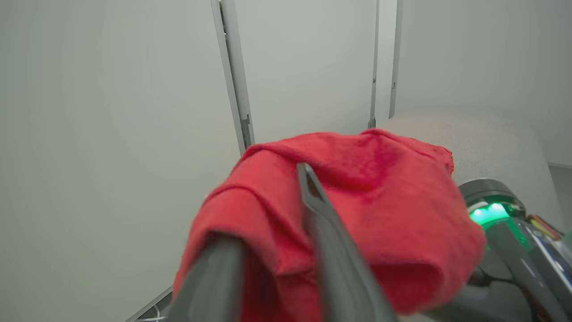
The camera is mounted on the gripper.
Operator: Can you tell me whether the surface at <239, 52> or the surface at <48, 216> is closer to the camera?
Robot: surface at <48, 216>
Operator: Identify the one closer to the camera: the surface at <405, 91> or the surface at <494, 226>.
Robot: surface at <494, 226>
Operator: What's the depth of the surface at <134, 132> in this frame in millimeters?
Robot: 509
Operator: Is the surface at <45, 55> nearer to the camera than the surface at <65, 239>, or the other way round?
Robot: surface at <45, 55>
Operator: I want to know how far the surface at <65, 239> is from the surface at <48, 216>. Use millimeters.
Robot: 65
